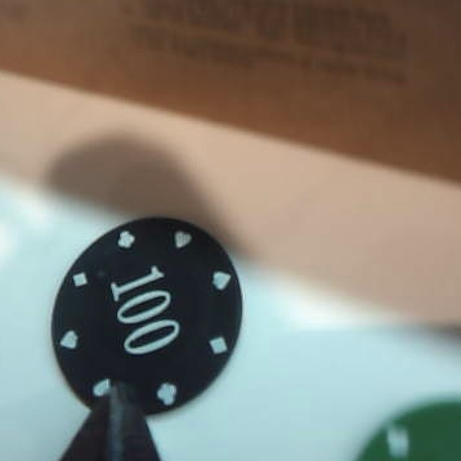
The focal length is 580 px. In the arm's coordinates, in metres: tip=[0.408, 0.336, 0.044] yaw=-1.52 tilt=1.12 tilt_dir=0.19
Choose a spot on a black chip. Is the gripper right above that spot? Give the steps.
Black chip: pixel (147, 314)
Where the gripper would land: (139, 410)
Gap right in the image ≈ 0.001 m
Gap up in the image ≈ 0.017 m
Image right, in the arm's axes = (cos(yaw), sin(yaw)) = (cos(-1.52), sin(-1.52)) = (0.051, -0.999)
Image up, in the arm's axes = (-sin(yaw), cos(yaw)) = (0.999, 0.051)
Move = gap right × image right + gap up × image up = 0.001 × (0.051, -0.999) + 0.017 × (0.999, 0.051) = (0.017, 0.000) m
Goal = tip + move = (0.408, 0.336) + (0.017, 0.000) = (0.425, 0.336) m
Distance to move = √(0.017² + 0.000²) = 0.017 m
Lined up (within 0.02 m)? 0.017 < 0.02, so yes
